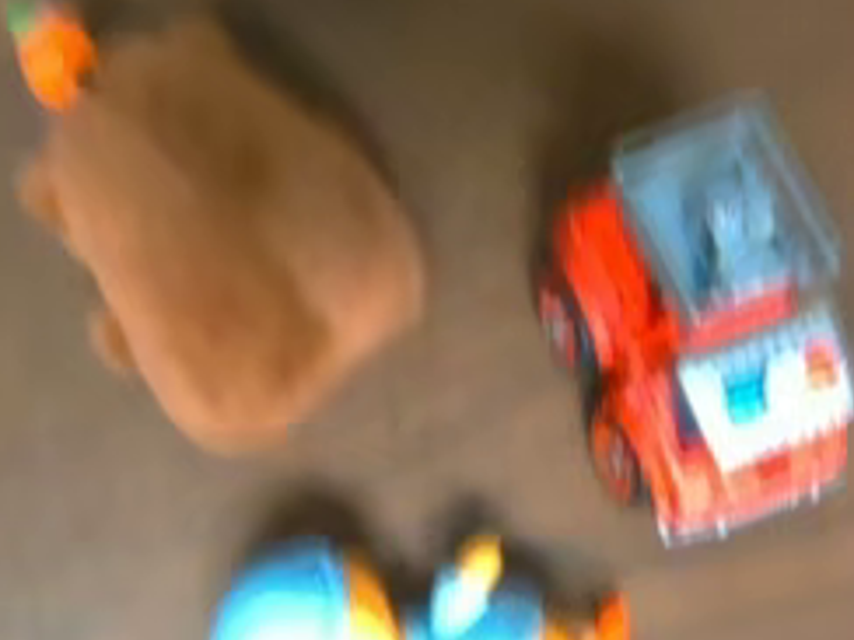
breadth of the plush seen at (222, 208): 7.1 cm
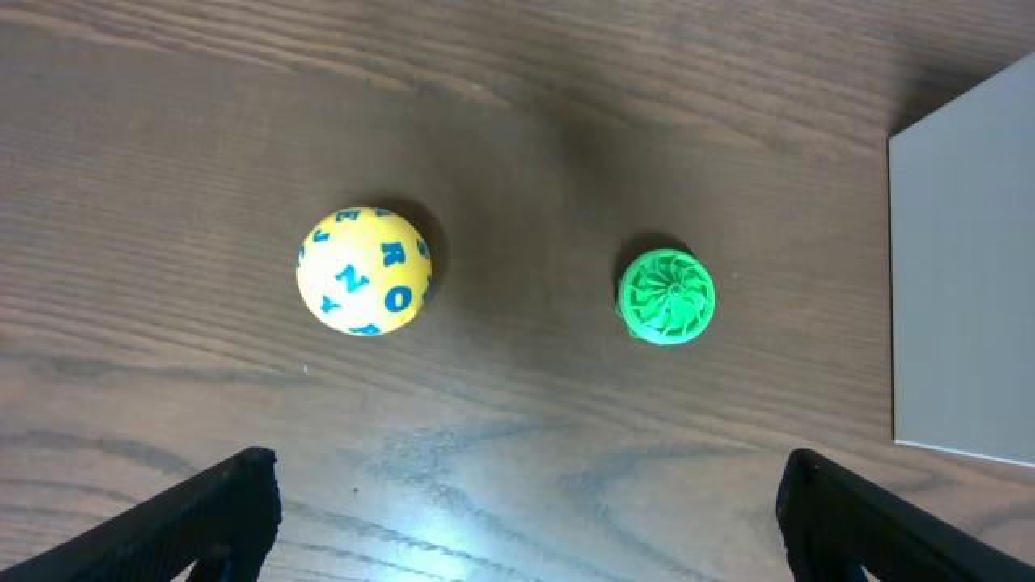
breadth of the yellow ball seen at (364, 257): 6.3 cm
